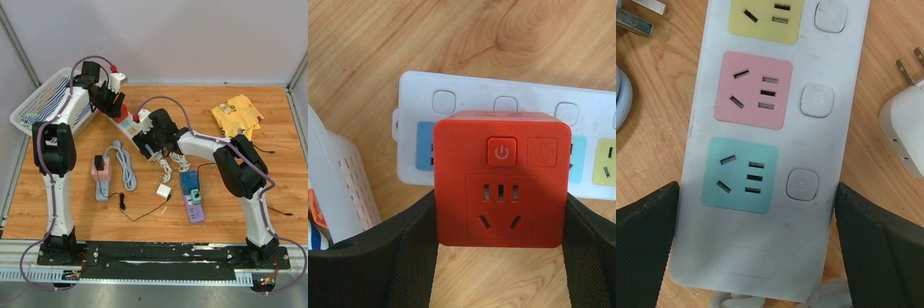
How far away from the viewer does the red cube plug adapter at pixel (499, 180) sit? 11.8 cm
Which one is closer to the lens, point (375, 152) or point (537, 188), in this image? point (537, 188)
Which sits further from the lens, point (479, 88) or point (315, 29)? point (315, 29)
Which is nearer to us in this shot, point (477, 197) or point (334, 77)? point (477, 197)
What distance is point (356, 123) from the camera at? 23.0 cm
